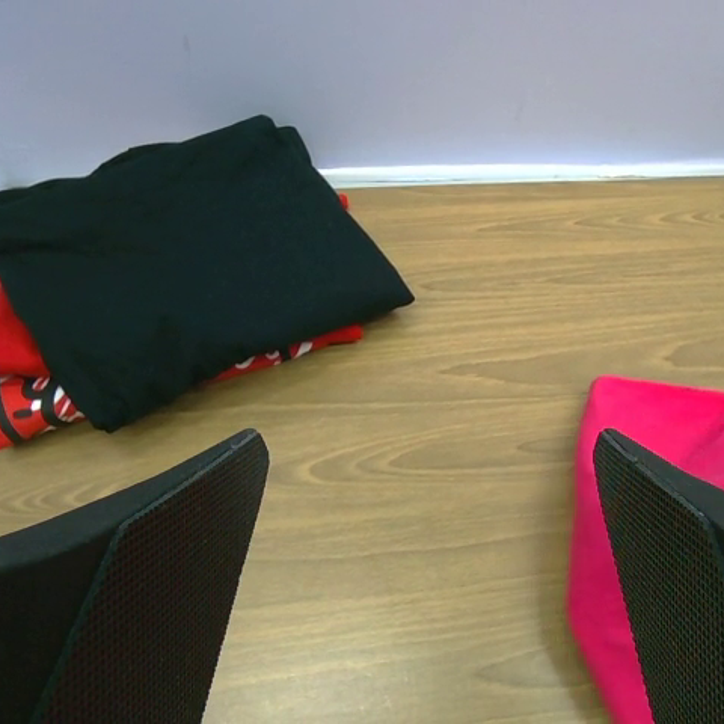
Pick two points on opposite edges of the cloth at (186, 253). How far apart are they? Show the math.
True span: about 25.4 cm
Opposite edges: (25, 323), (333, 191)
Span in the image = sqrt((333 - 25)^2 + (323 - 191)^2) = 335 px
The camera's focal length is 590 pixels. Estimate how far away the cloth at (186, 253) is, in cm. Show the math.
Distance from the camera = focal length * true span / span in the image = 590 * 25.4 / 335 = 44.7 cm
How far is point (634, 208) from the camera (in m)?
0.605
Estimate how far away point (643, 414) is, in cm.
44.3
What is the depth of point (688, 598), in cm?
9.2
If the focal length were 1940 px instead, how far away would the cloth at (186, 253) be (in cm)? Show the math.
Distance from the camera = focal length * true span / span in the image = 1940 * 25.4 / 335 = 147.1 cm
